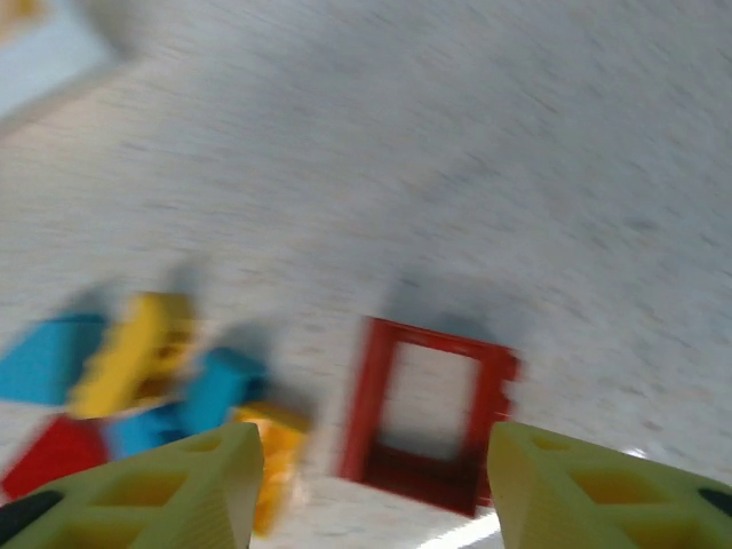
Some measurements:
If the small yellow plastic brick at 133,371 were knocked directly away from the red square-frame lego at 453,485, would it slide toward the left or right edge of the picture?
left
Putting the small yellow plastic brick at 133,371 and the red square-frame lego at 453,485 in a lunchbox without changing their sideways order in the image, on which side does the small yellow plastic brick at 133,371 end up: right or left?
left
